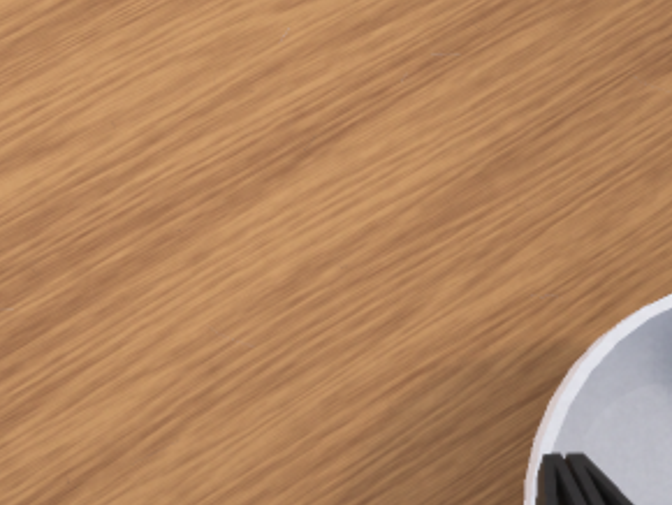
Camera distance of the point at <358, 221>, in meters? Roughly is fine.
0.22m

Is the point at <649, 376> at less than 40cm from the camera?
Yes

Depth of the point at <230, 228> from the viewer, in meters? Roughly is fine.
0.22m

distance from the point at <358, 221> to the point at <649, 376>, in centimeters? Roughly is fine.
10cm

